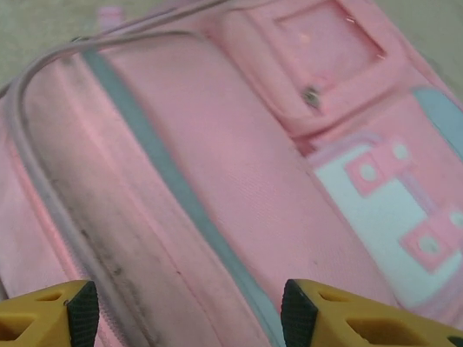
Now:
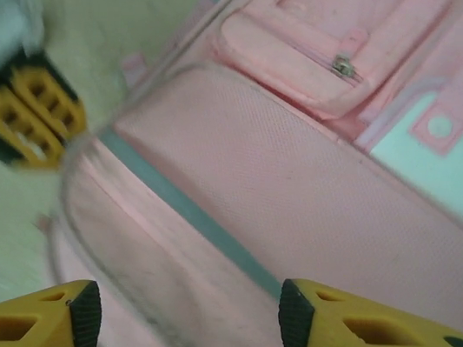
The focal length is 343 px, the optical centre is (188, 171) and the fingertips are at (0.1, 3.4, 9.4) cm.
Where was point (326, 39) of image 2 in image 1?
[304, 69]
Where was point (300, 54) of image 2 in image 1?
[282, 71]
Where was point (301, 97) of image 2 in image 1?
[272, 107]
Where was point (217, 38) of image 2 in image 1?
[216, 22]
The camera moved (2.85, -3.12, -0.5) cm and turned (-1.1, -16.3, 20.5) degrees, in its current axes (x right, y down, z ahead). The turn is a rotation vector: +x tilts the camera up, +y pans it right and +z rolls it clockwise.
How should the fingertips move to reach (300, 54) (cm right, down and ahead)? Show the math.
In image 1: (282, 71)
Lens distortion: small
With the camera's turn undone = (282, 71) rotated by (1.1, 16.3, -20.5) degrees = (348, 4)
Parallax in y = 4 − 54 = -50 px
Pixels from centre = 4 − 171 = -167 px
Depth = (focal length × move down − pixels from centre × move ahead) / parallax = (343 × (-3.12) − (-167) × (-0.5)) / (-50) = (-1070.16 − 83.5) / (-50) = -1153.66 / (-50) = 23.1 cm
Right of the camera = (x − centre x) × depth / focal length = (300 − 188) × 23.1 / 343 = 7.5 cm
Down from the camera = (y − centre y) × depth / focal length = (54 − 171) × 23.1 / 343 = -7.9 cm
From the fingertips = (right, down, depth) − fingertips = (7.5, -7.9, 23.1) − (0.1, 3.4, 9.4) = (7.4, -11.3, 13.7) cm
If I closed now, would that point be between the fingertips? no
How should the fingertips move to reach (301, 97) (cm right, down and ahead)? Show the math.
In image 1: (272, 107)
Lens distortion: small
With the camera's turn undone = (272, 107) rotated by (1.1, 16.3, -20.5) degrees = (351, 46)
Parallax in y = 46 − 97 = -51 px
Pixels from centre = 46 − 171 = -125 px
Depth = (focal length × move down − pixels from centre × move ahead) / parallax = (343 × (-3.12) − (-125) × (-0.5)) / (-51) = (-1070.16 − 62.5) / (-51) = -1132.66 / (-51) = 22.2 cm
Right of the camera = (x − centre x) × depth / focal length = (301 − 188) × 22.2 / 343 = 7.3 cm
Down from the camera = (y − centre y) × depth / focal length = (97 − 171) × 22.2 / 343 = -4.8 cm
From the fingertips = (right, down, depth) − fingertips = (7.3, -4.8, 22.2) − (0.1, 3.4, 9.4) = (7.2, -8.2, 12.8) cm
If I closed now, would that point be between the fingertips? no
